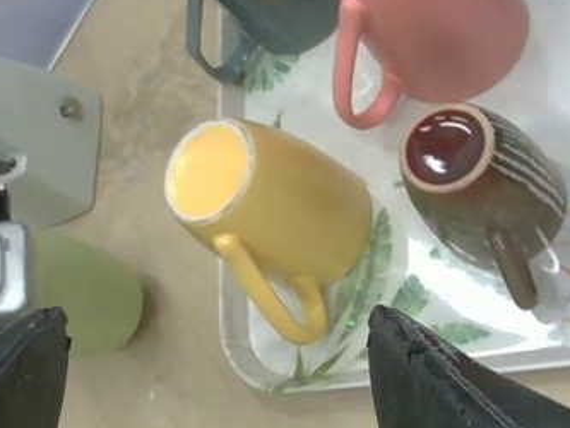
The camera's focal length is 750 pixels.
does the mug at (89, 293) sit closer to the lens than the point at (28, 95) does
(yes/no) Yes
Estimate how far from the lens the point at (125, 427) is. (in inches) 19.0 in
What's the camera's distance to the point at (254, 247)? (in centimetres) 37.4 cm
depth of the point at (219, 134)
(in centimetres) 37.1 cm
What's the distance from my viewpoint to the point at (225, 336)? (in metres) 0.443 m
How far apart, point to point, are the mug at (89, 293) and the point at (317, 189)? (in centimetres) 14.8 cm
